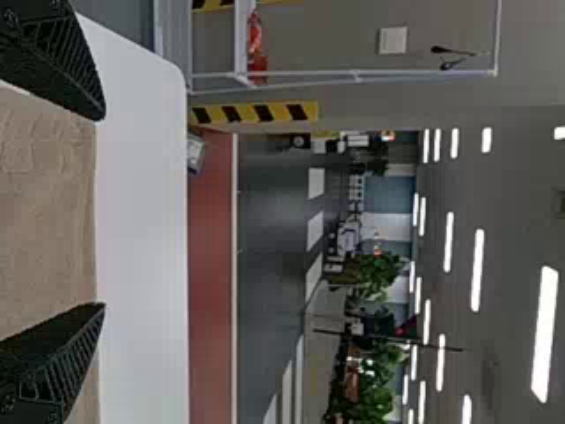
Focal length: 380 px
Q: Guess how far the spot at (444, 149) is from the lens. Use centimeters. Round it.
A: 873 cm.
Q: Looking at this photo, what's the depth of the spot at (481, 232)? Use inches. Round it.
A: 234 in.
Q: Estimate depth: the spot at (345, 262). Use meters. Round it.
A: 9.21 m.
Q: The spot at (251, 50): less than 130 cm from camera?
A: No.
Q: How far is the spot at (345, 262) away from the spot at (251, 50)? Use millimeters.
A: 7793 mm.
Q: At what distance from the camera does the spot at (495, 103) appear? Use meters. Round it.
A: 1.84 m.
